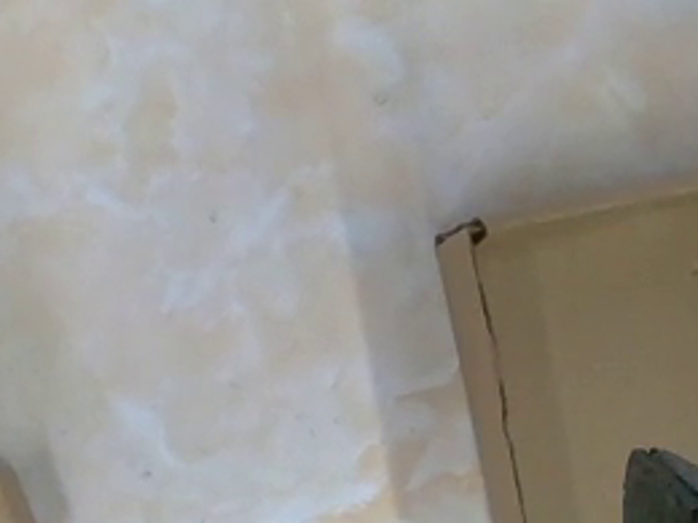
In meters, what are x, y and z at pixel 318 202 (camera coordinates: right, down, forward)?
(-0.010, -0.018, 0.359)

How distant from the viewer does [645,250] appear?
36.6 centimetres

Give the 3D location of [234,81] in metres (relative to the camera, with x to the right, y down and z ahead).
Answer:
(-0.036, -0.055, 0.360)

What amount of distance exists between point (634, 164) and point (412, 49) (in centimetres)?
7.8

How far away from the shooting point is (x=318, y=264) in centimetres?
35.7

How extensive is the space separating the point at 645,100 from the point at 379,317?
108mm

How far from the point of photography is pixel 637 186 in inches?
14.52

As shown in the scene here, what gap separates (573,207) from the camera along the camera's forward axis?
1.106 ft

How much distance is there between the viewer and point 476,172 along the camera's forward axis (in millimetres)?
365

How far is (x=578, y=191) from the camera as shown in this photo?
0.367 meters

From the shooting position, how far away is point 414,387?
356 millimetres

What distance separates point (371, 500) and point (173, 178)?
0.379 feet

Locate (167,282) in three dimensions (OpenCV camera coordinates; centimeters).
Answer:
(-5.6, 0.7, 35.2)

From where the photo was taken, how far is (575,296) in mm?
362

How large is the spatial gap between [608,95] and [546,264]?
57mm

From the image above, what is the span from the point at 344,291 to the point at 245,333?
33 millimetres

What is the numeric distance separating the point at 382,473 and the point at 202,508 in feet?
0.183

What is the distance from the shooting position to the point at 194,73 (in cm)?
35.9
